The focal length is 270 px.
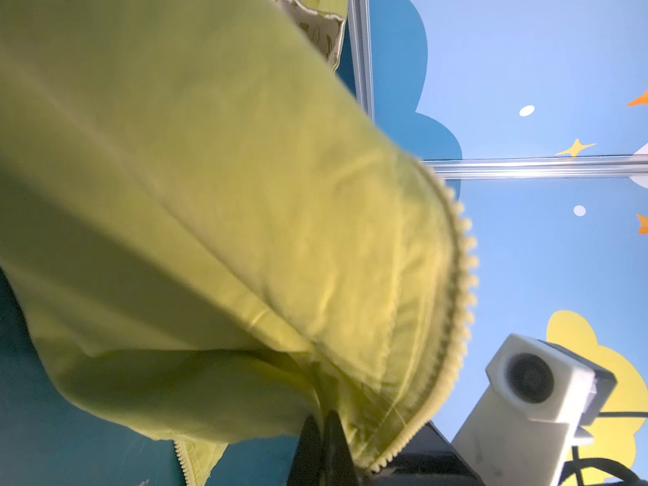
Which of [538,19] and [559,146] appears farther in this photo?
[559,146]

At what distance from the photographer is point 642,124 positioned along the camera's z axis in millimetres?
557

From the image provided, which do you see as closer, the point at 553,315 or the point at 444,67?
the point at 444,67

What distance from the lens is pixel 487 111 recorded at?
57.5cm

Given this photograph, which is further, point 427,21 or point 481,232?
point 481,232

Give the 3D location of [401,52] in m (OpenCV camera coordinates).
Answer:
(0.133, -0.301, 0.493)

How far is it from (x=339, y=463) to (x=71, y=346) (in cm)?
11.9

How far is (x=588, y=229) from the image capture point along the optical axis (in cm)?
63.7

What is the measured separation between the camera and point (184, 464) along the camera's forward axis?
20.0 centimetres

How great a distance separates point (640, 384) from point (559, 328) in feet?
0.536

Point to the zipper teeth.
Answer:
[465,269]

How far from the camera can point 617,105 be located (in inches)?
20.87

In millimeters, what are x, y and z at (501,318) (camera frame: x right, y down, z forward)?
(412, 166, 625)

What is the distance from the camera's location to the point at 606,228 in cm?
63.1

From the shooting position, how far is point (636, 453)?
511 millimetres

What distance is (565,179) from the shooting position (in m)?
0.676

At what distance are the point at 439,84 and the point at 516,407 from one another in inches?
21.72

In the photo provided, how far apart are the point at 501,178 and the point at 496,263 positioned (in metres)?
0.207
